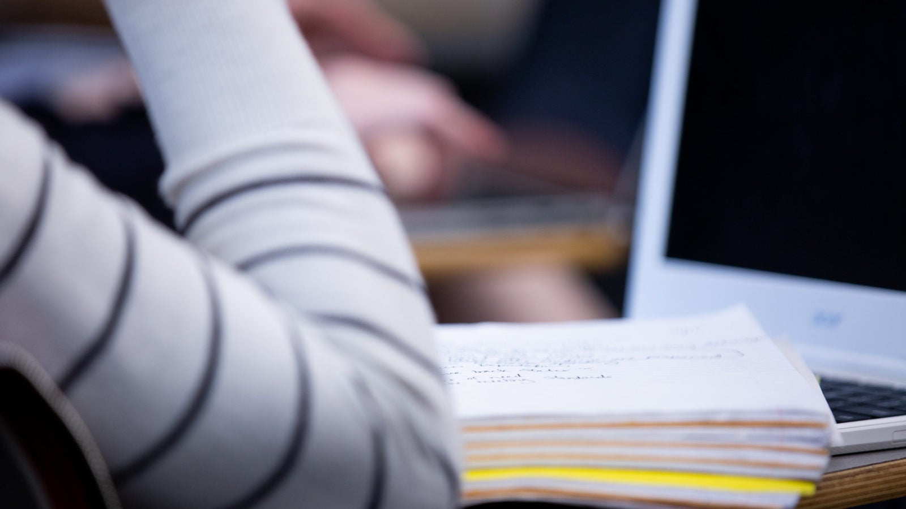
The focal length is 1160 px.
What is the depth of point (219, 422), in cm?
51.6
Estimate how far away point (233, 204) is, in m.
0.548
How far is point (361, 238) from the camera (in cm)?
55.1
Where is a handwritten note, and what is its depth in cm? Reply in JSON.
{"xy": [623, 369], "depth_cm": 65.2}
